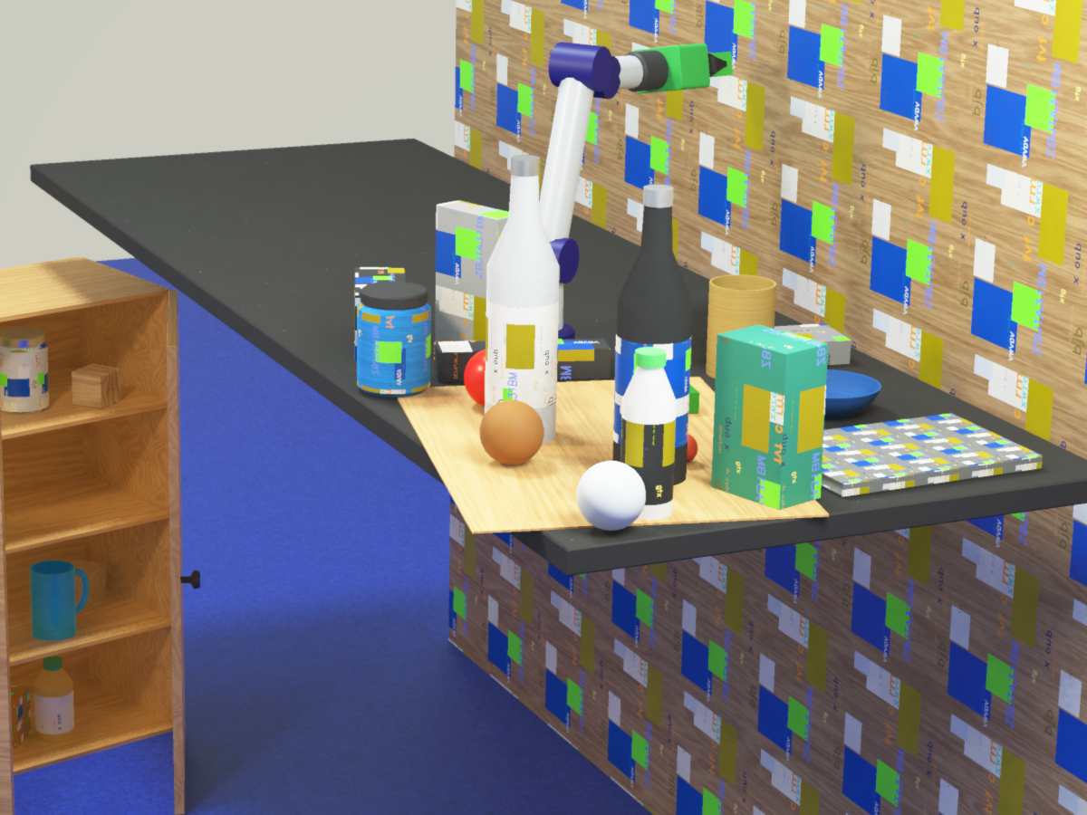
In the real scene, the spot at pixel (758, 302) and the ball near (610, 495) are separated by 0.60 meters, point to point.
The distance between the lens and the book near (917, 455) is 2.96 meters.
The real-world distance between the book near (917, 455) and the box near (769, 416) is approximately 0.23 meters.
